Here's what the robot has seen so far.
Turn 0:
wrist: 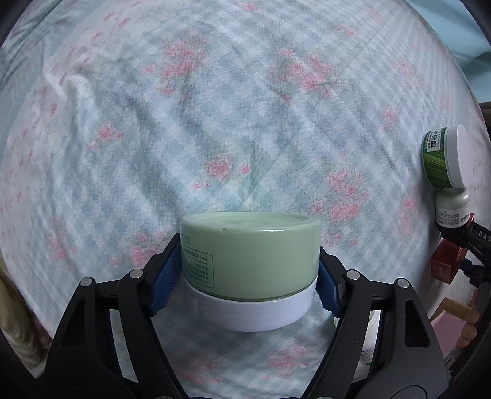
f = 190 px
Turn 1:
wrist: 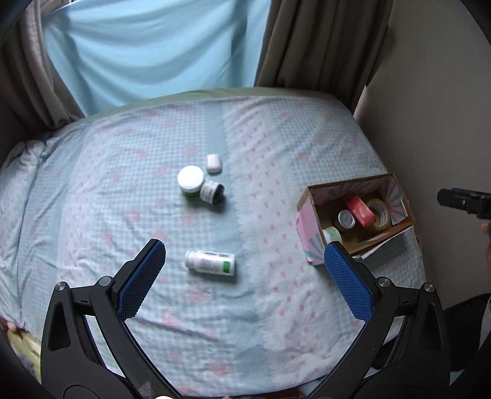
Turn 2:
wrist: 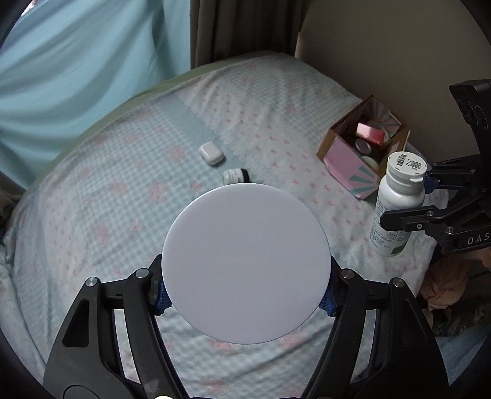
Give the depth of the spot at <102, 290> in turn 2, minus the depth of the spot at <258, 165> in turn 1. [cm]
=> -49.0 centimetres
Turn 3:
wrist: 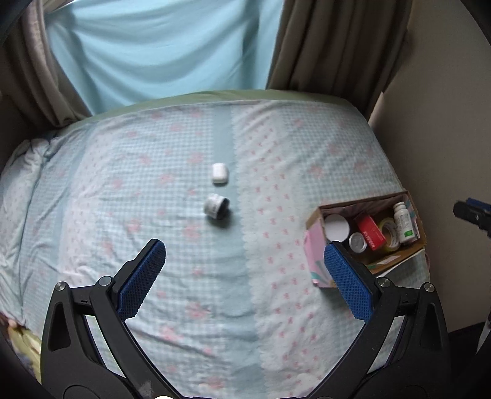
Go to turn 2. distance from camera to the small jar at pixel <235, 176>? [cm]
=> Roughly 36.1 centimetres
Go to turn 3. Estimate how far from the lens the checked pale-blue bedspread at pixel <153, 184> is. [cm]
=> Roughly 49.1 centimetres
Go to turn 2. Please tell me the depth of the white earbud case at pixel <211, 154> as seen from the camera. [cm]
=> Roughly 42.2 centimetres
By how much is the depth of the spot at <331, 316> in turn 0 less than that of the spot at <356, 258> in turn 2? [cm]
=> 21.4 centimetres
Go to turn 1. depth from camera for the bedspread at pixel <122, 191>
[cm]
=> Roughly 47.7 centimetres
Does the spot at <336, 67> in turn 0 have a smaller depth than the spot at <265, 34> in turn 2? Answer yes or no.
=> Yes
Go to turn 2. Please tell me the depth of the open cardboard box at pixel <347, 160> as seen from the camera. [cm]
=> Roughly 37.4 centimetres
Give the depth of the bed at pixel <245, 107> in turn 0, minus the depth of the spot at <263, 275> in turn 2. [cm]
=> 5.5 centimetres
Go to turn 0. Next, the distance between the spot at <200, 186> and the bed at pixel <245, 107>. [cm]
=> Roughly 6.0 centimetres
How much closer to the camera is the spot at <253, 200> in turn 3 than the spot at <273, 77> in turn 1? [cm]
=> 30.0 centimetres
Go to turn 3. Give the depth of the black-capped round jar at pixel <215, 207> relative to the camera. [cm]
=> Roughly 42.1 centimetres
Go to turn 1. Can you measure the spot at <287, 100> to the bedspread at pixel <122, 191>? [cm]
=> Roughly 70.0 centimetres
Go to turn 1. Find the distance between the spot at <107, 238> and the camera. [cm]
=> Roughly 39.9 centimetres
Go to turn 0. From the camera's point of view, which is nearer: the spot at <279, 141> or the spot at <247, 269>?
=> The spot at <247, 269>
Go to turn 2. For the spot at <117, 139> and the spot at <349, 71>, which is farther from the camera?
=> The spot at <349, 71>
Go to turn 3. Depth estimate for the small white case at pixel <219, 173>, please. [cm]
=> Roughly 49.7 centimetres
